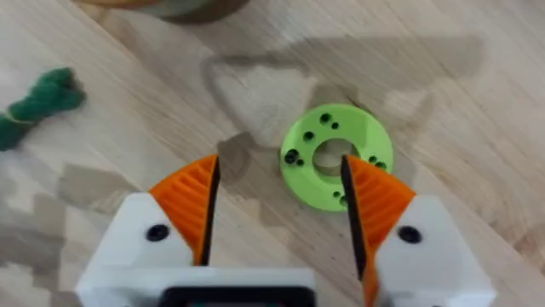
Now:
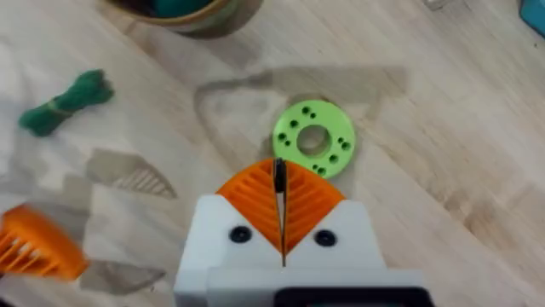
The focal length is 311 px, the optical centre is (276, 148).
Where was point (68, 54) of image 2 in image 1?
[30, 48]
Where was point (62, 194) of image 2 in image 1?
[33, 217]
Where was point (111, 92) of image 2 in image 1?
[83, 95]
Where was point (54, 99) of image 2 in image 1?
[11, 106]
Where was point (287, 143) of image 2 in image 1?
[299, 163]
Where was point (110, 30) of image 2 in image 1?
[77, 17]
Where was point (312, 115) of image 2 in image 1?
[335, 125]
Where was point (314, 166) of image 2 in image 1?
[336, 193]
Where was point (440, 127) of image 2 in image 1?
[515, 140]
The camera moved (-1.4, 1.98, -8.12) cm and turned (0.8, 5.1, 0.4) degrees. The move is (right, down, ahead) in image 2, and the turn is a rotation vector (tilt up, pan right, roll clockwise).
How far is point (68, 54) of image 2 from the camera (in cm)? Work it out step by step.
Same point in image 1: (30, 48)
Lens distortion: small
With the camera's turn undone = (30, 48) rotated by (-0.8, -5.1, -0.4) degrees = (-18, 47)
Parallax in x = -18 - 68 = -86 px
Pixels from centre = -18 - 276 = -294 px
Depth = (focal length * move right - pixels from centre * move ahead) / parallax = (311 * (-1.4) - (-294) * (-8.12)) / (-86) = (-435.4 - 2387.28) / (-86) = -2822.68 / (-86) = 32.8 cm
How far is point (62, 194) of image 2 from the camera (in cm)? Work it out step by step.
Same point in image 1: (33, 217)
Lens distortion: small
With the camera's turn undone = (33, 217) rotated by (-0.8, -5.1, -0.4) degrees = (-15, 229)
Parallax in x = -15 - 62 = -77 px
Pixels from centre = -15 - 276 = -291 px
Depth = (focal length * move right - pixels from centre * move ahead) / parallax = (311 * (-1.4) - (-291) * (-8.12)) / (-77) = (-435.4 - 2362.92) / (-77) = -2798.32 / (-77) = 36.3 cm
